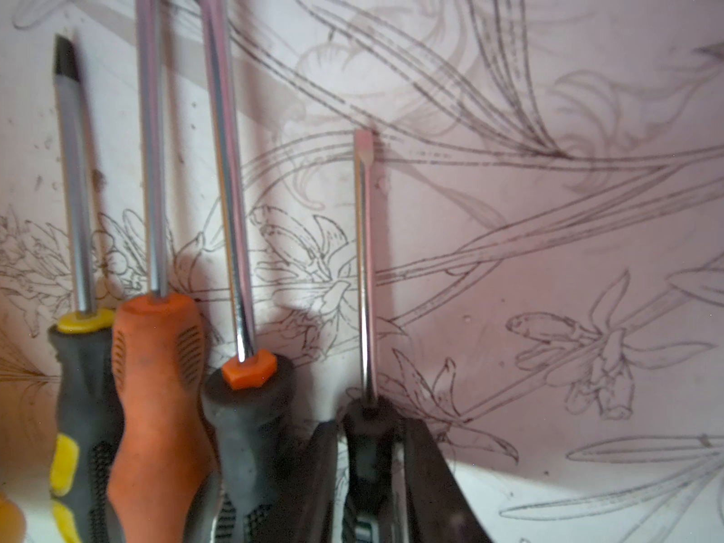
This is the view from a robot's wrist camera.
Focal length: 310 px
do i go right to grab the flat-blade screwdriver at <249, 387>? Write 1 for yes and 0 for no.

0

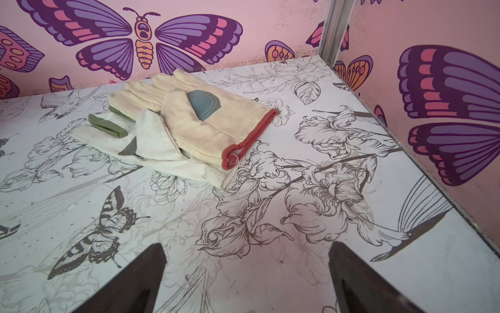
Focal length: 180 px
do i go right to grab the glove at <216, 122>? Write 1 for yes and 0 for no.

0

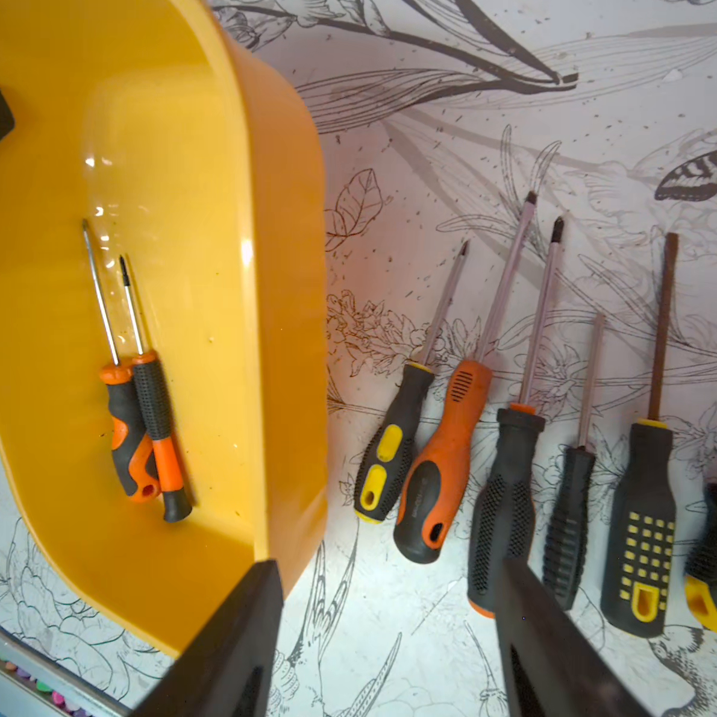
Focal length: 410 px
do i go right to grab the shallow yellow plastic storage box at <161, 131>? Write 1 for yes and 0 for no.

0

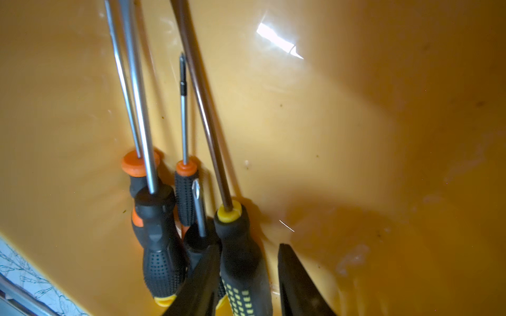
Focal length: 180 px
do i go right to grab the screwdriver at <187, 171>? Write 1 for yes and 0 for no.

0

